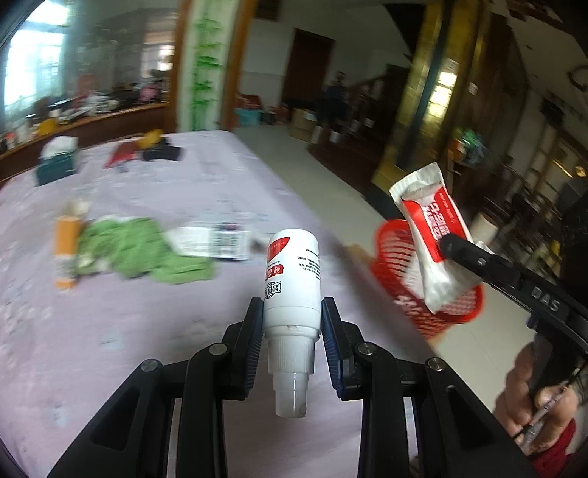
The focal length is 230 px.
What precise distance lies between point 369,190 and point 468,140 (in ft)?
3.765

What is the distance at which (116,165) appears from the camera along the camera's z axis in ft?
1.393

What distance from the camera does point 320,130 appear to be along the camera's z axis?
305.5cm

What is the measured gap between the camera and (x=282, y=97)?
4.090 metres

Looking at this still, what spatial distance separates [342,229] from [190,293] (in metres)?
1.642

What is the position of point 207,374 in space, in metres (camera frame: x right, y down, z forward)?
(-0.028, 0.044, 0.063)

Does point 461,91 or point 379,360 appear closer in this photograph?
point 379,360

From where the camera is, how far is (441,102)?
1.282 m

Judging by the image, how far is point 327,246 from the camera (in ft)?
1.047

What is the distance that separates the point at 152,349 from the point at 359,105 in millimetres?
3476

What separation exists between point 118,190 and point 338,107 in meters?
2.879

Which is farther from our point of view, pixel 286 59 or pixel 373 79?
pixel 286 59

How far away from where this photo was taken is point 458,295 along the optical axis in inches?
5.21

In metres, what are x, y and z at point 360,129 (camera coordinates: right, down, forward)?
(0.967, -1.589, 3.009)

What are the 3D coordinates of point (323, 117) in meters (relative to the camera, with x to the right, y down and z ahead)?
(0.397, -1.613, 2.780)

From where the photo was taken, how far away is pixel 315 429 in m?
0.140

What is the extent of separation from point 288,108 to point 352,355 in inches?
193.99

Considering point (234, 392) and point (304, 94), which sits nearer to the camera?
point (234, 392)

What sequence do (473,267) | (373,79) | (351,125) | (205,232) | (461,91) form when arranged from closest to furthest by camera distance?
(473,267) → (205,232) → (461,91) → (373,79) → (351,125)

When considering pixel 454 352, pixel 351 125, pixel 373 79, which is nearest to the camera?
pixel 454 352

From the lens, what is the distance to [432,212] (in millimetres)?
151

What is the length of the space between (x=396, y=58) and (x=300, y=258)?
5.688 meters

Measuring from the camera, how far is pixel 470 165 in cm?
182.3
